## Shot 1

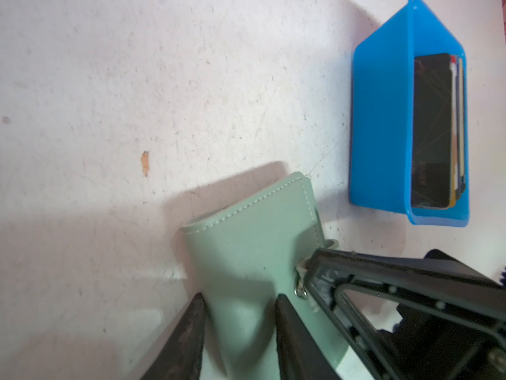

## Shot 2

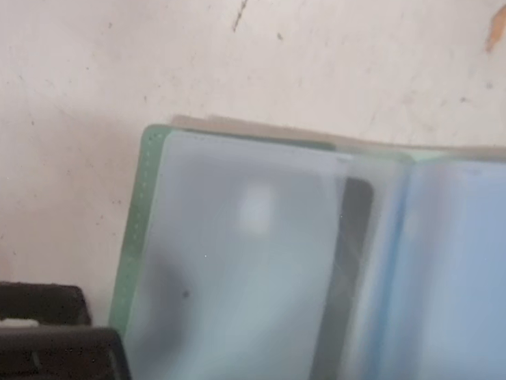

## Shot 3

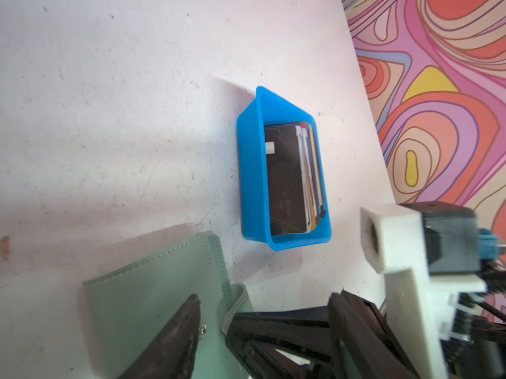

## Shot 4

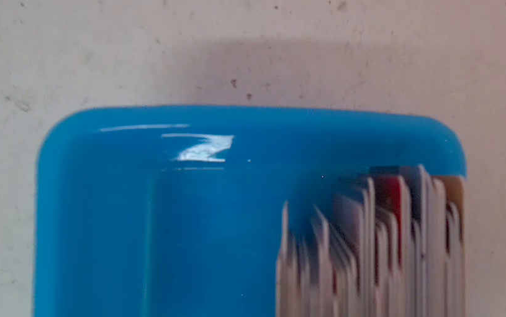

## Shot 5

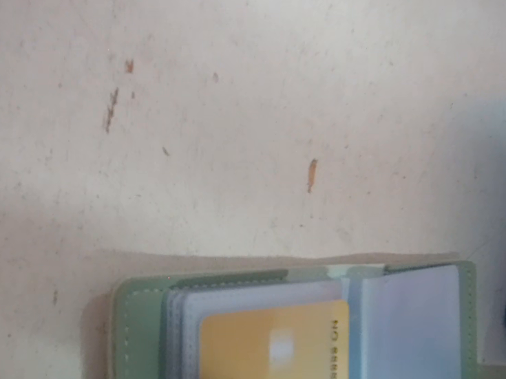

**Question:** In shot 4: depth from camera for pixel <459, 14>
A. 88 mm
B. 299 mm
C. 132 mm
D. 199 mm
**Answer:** C

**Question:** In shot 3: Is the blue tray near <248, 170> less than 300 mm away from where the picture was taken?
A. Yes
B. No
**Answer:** A

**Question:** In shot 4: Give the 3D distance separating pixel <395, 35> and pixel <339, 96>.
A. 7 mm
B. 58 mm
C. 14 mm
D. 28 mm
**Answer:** D

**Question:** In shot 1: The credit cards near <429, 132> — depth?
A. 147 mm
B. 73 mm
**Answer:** A

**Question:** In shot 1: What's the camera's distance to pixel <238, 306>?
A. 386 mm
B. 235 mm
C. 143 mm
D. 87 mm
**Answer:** D

